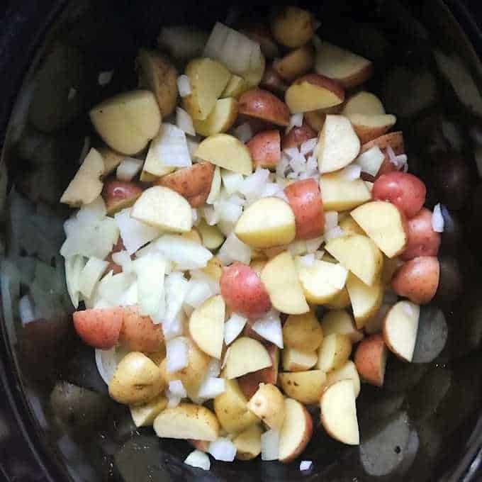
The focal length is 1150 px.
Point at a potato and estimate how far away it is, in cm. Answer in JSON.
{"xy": [127, 120], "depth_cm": 70.7}
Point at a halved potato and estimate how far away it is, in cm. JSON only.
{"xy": [187, 423], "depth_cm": 71.9}
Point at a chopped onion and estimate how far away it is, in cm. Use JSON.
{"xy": [269, 327], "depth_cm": 72.2}
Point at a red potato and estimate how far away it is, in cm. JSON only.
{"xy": [306, 208], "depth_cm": 70.7}
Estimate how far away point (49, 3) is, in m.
0.630
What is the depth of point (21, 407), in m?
0.660
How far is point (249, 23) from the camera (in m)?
0.717
